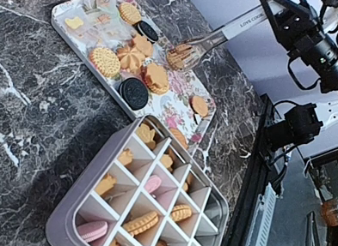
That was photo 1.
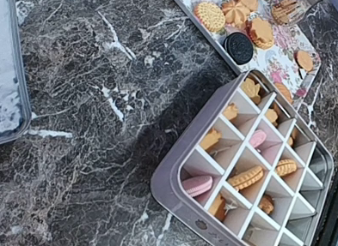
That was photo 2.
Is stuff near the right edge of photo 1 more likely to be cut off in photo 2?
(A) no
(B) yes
(B) yes

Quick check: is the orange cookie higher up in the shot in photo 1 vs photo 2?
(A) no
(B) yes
(A) no

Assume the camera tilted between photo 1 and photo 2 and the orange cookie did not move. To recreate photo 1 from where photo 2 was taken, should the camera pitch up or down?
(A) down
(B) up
(B) up

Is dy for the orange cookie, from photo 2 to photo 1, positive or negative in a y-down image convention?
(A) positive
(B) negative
(A) positive

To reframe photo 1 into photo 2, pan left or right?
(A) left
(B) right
(A) left

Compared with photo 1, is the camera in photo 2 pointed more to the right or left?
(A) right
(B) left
(B) left

